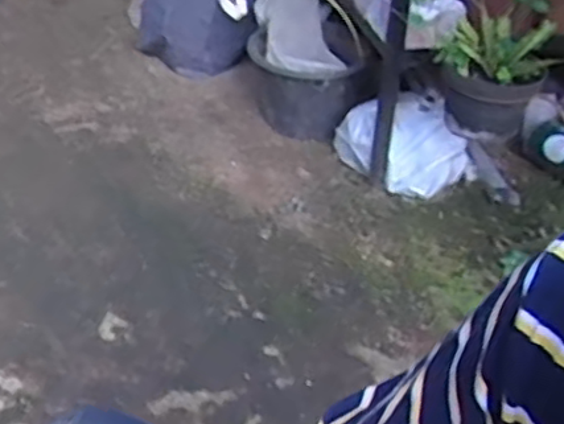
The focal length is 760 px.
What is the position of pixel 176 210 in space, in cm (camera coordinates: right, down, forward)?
(-21.5, -0.3, 154.2)

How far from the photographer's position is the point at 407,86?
173.4 centimetres

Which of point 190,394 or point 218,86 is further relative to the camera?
point 218,86

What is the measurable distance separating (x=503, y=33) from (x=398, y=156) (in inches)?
14.52

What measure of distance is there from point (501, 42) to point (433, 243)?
0.405 metres

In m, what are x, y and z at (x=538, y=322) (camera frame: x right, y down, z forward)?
(0.100, 0.043, 0.299)

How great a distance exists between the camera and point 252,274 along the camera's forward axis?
1.384 metres

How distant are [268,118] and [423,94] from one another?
1.330 ft

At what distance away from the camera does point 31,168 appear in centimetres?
169.1

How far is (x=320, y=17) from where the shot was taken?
5.649 ft

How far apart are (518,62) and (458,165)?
375mm

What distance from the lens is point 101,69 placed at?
198.9 cm

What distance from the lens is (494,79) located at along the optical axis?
124.7 centimetres

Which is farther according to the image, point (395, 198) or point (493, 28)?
point (395, 198)

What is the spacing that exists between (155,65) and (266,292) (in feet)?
3.061

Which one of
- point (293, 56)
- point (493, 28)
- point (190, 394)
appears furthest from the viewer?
point (293, 56)

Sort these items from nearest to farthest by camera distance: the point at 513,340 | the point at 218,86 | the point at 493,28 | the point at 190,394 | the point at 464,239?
1. the point at 513,340
2. the point at 190,394
3. the point at 493,28
4. the point at 464,239
5. the point at 218,86

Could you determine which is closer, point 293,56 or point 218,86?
point 293,56

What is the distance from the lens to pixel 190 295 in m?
1.336

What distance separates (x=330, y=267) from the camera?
1411 millimetres

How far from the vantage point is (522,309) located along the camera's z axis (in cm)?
30.6

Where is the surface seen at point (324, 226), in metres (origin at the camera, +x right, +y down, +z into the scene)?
(0.084, 0.029, 1.522)

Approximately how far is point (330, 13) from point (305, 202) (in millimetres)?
448
